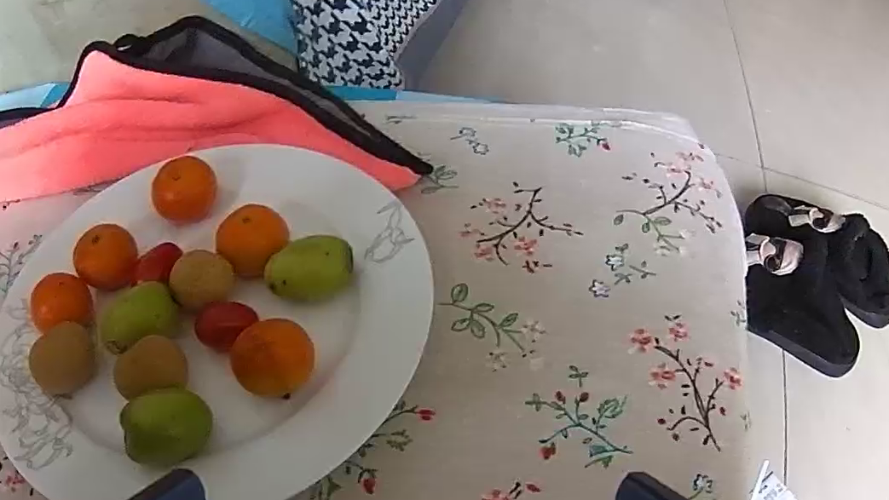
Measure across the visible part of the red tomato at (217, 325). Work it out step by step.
True size ~ 2.3 cm
Endpoints: (202, 341), (241, 303)
Size in the image = sqrt((241 - 202)**2 + (341 - 303)**2) = 54 px
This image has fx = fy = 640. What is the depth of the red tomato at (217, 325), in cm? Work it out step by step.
Depth = focal length * true size / size in the image = 640 * 2.3 / 54 = 27.3 cm
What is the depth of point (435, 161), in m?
0.33
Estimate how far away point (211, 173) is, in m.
0.30
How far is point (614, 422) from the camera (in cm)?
24.2
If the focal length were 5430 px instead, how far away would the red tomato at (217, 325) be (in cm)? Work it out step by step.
Depth = focal length * true size / size in the image = 5430 * 2.3 / 54 = 231.3 cm
